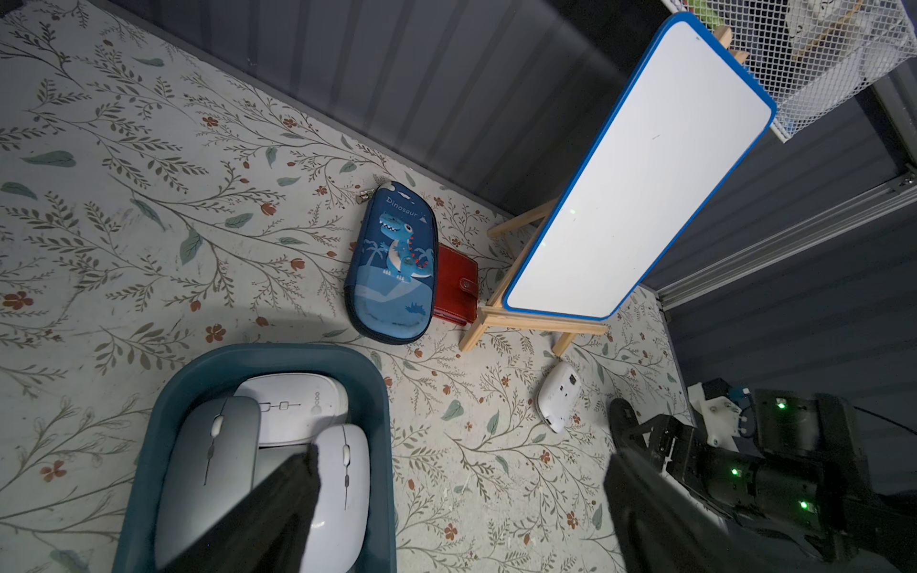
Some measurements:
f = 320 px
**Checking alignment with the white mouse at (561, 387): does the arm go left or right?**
right

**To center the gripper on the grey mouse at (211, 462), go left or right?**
left

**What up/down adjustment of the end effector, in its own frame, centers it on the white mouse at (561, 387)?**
down: 24.7 cm

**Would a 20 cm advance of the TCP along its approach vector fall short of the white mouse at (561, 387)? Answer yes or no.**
yes

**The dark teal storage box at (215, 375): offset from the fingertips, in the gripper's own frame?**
left: 19.8 cm, down: 9.1 cm, forward: 14.1 cm

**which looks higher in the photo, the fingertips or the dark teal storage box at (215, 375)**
the dark teal storage box at (215, 375)

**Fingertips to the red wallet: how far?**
approximately 37.6 cm

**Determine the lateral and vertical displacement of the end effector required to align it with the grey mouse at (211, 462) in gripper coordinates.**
left: 17.7 cm, down: 12.2 cm

